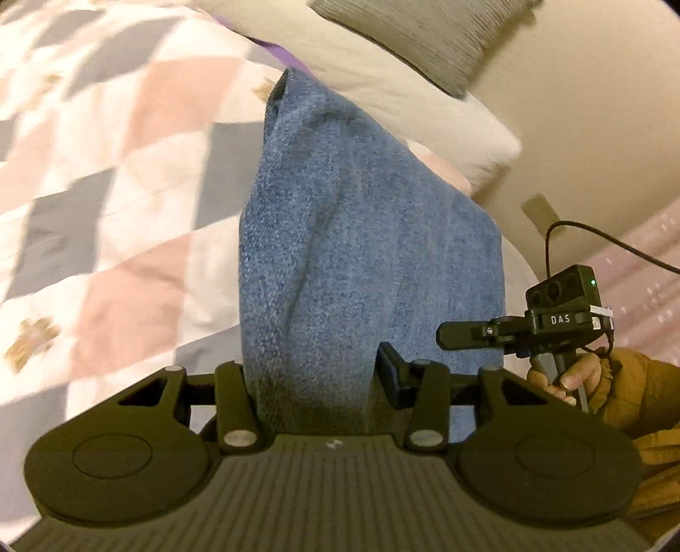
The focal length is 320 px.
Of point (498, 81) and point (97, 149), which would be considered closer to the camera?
point (97, 149)

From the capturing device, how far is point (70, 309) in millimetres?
250

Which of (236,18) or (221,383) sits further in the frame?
(236,18)

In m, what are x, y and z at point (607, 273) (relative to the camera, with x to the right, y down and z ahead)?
(0.820, -0.006, 0.691)

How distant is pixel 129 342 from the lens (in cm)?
27.6

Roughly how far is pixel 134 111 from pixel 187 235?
0.183 metres

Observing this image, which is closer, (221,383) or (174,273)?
(221,383)

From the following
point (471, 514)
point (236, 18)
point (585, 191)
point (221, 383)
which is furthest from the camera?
point (585, 191)

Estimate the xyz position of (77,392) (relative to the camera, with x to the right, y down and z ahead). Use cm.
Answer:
(-24.6, 11.3, 21.5)

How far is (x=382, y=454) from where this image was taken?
5.7 cm

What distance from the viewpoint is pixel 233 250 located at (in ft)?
1.184

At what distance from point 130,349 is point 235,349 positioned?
0.116 metres

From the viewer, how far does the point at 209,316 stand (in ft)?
1.079

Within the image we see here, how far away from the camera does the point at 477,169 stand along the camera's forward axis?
28.41 inches

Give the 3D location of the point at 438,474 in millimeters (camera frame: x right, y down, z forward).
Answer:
(20, 38, 50)

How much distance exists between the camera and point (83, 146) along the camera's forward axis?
29.0 centimetres

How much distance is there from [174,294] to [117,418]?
0.289 metres

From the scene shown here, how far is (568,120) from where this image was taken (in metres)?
0.608

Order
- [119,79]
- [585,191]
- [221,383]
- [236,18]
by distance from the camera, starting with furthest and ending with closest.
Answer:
[585,191] → [236,18] → [119,79] → [221,383]

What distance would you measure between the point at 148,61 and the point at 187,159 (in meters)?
0.163

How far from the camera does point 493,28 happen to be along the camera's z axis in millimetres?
522

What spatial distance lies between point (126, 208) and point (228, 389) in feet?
1.112

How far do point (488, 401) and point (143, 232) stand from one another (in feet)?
1.218
